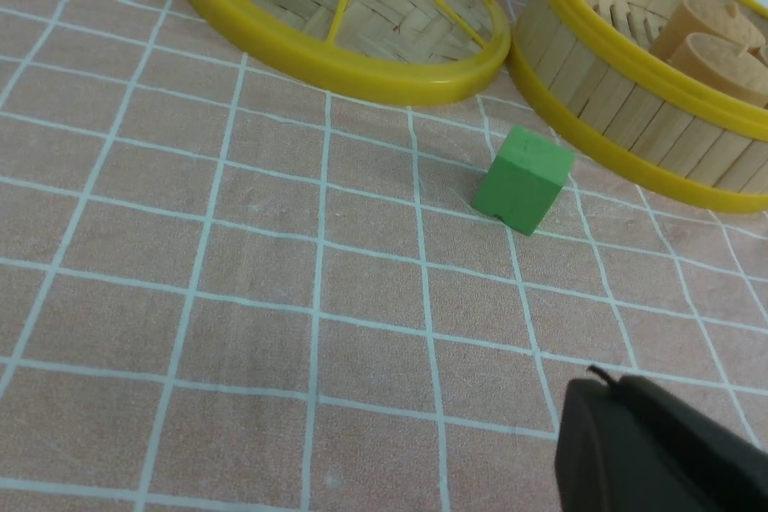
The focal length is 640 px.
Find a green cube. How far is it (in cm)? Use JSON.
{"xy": [522, 183], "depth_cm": 30.7}
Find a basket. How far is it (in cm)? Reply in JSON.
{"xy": [399, 52], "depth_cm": 36.8}
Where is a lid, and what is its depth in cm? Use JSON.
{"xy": [724, 55], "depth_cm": 37.7}
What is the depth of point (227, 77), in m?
0.336
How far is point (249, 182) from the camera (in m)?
0.290
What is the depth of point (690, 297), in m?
0.330
